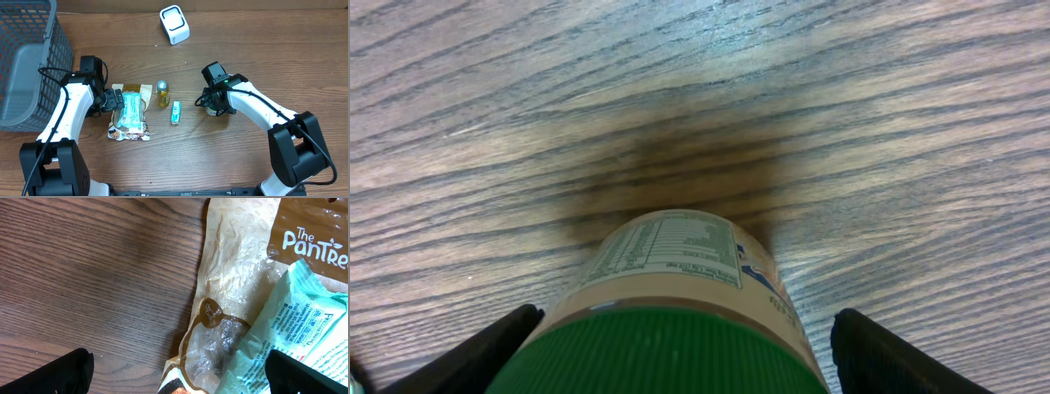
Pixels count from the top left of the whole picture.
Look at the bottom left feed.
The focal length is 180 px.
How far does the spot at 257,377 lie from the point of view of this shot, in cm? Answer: 11.4
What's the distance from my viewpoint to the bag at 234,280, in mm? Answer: 120
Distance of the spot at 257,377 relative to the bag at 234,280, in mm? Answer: 65
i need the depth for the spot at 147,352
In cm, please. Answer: 17.7
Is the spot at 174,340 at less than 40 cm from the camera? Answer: Yes.
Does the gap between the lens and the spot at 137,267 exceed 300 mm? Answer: No.
